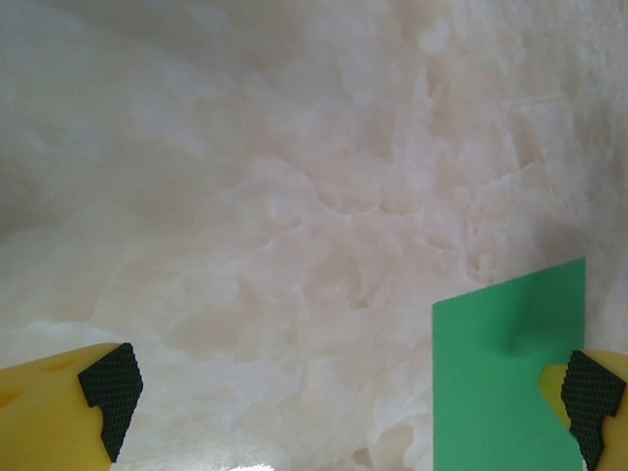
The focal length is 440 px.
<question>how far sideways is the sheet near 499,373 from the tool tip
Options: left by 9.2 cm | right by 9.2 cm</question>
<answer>right by 9.2 cm</answer>
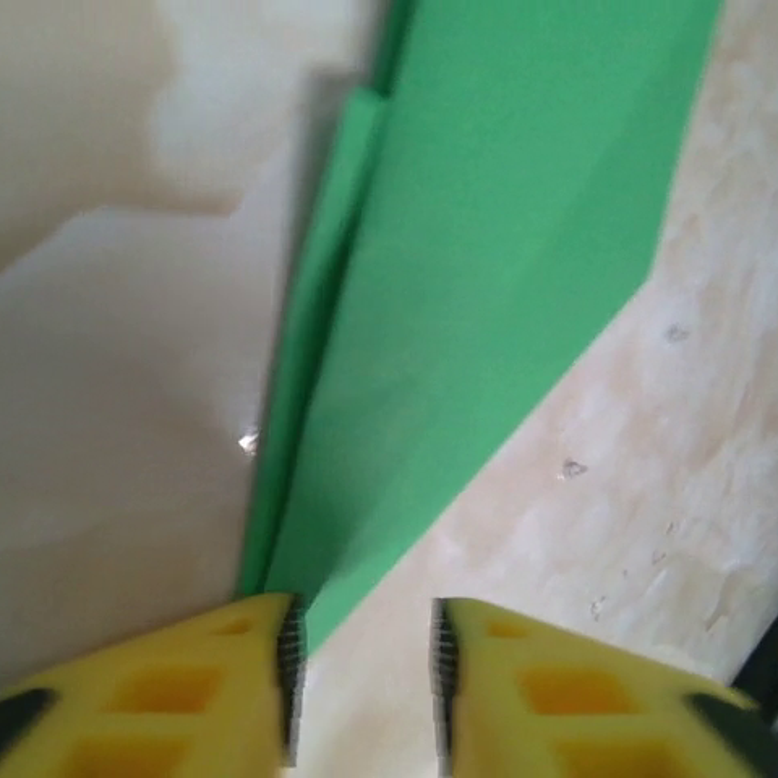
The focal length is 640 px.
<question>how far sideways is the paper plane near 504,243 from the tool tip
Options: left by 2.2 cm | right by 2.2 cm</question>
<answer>right by 2.2 cm</answer>
